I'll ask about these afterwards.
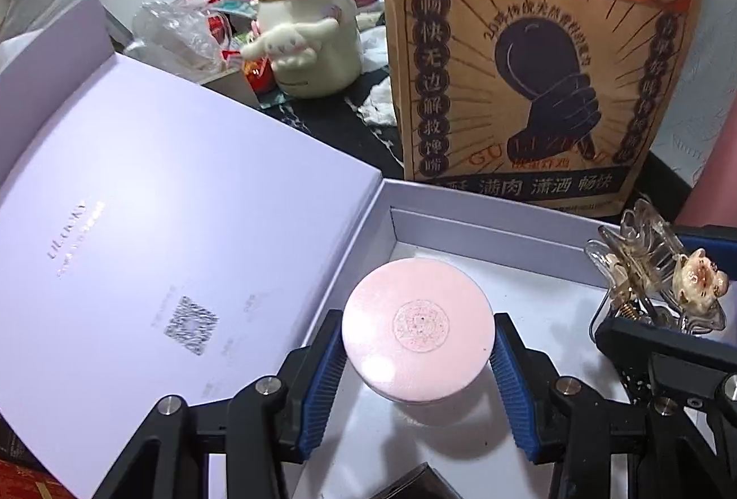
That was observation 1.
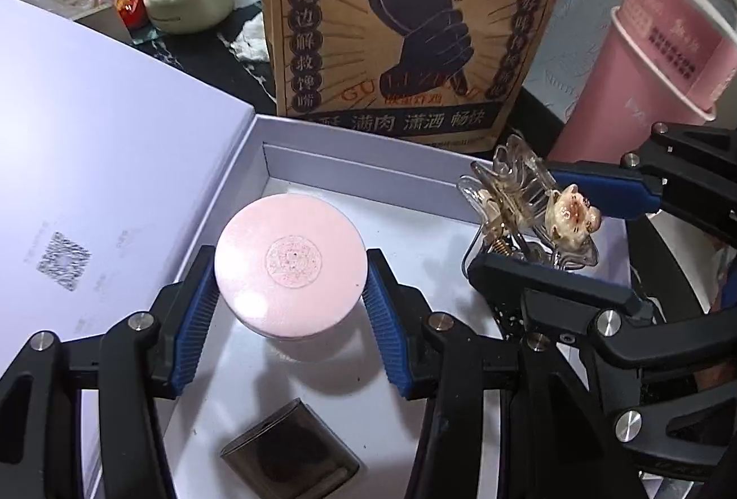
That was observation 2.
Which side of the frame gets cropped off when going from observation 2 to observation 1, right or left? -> right
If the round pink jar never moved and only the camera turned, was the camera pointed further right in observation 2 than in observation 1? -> yes
